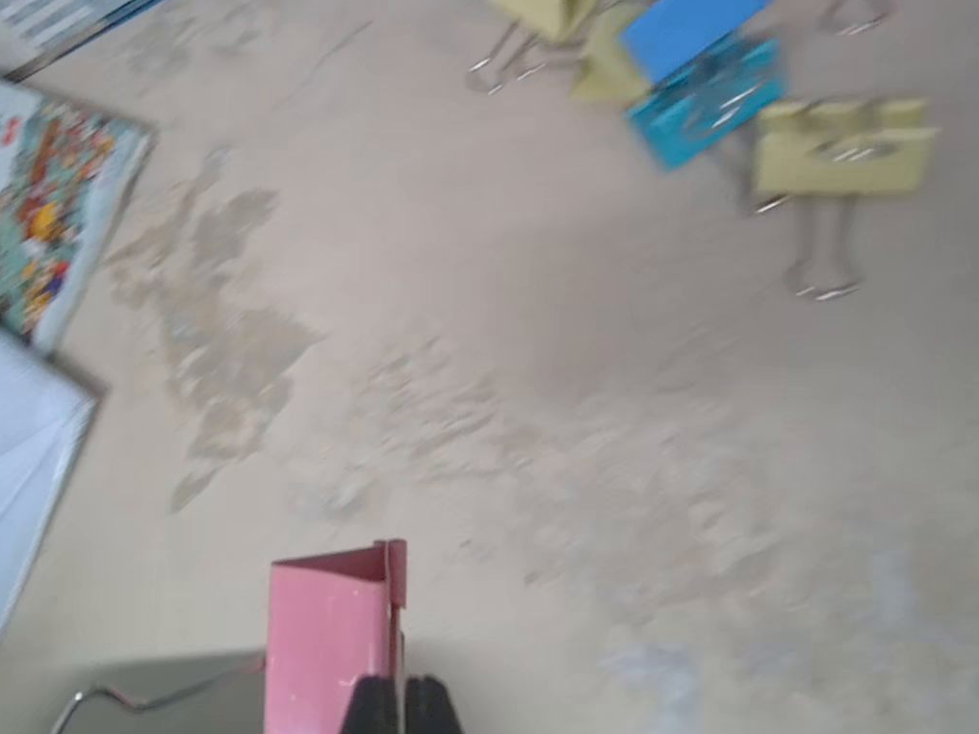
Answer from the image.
Query: Not the length, the width: how wide is the blue binder clip seen at (715, 95)? In cm, please. Reply in plain English.
Result: Maybe 3.1cm.
Query: What depth does the camera see the blue binder clip seen at (715, 95) at? In cm, please. Reply in plain English.
Result: Close to 26.4cm.
Query: What's the camera's distance to the yellow clip seen at (831, 147)? In cm, please. Reply in plain English.
Result: 24.6cm from the camera.
